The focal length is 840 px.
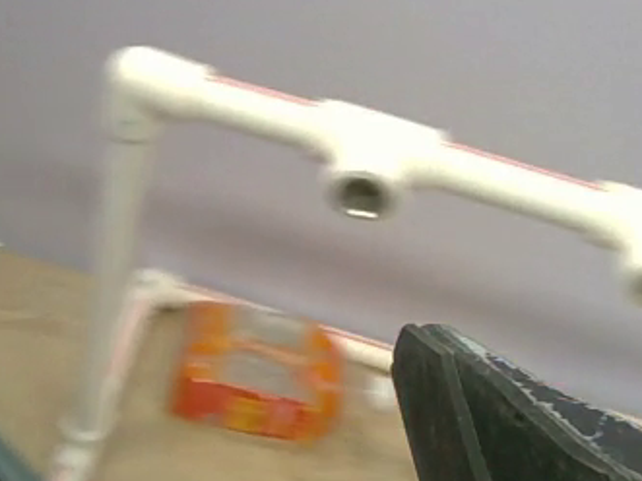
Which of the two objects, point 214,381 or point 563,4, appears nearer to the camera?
point 563,4

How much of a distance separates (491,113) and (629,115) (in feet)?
0.311

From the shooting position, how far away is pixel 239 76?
0.653 m

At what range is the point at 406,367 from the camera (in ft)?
0.496

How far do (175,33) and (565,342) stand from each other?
0.449 metres

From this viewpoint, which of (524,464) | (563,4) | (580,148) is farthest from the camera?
(580,148)

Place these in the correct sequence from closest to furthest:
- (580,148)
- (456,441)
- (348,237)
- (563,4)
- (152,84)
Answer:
(456,441), (152,84), (563,4), (580,148), (348,237)

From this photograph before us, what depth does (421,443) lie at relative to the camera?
0.464ft

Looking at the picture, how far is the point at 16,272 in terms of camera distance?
0.791 metres

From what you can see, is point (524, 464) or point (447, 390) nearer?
point (524, 464)

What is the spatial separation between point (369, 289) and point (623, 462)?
0.702 meters

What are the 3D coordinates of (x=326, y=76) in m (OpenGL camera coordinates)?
(0.003, 0.126, -0.645)

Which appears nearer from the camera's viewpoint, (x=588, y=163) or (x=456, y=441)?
(x=456, y=441)

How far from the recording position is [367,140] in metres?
0.412

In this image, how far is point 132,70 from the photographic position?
41.3cm

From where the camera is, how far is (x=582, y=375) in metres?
0.829

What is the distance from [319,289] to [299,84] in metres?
0.226

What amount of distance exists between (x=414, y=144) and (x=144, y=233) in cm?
42.3

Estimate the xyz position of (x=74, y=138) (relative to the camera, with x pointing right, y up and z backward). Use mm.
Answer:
(-218, 90, -717)

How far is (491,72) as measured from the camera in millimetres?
625

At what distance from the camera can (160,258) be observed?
31.59 inches

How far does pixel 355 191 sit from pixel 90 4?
1.087ft

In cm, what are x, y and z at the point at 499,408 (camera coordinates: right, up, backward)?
(2.2, -2.1, -11.1)
